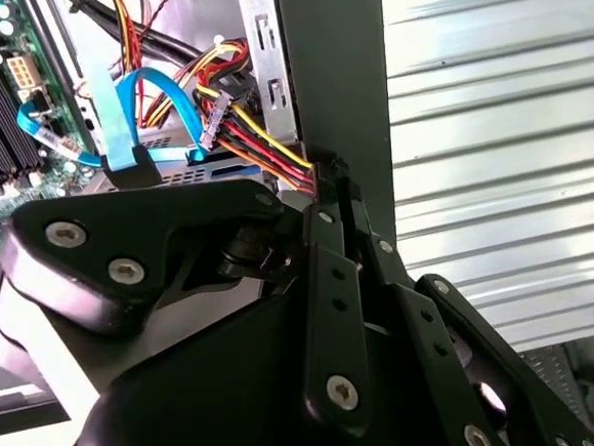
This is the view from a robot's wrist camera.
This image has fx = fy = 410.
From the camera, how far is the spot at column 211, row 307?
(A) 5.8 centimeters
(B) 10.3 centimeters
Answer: B
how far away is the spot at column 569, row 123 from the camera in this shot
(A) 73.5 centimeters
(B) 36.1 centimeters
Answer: B
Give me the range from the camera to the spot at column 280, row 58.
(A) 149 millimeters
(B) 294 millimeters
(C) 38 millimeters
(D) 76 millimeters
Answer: A
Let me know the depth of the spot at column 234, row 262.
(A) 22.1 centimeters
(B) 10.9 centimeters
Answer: B
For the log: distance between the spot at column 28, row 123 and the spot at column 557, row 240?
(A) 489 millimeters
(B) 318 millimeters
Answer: A
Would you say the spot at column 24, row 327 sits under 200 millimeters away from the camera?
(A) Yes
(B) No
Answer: A
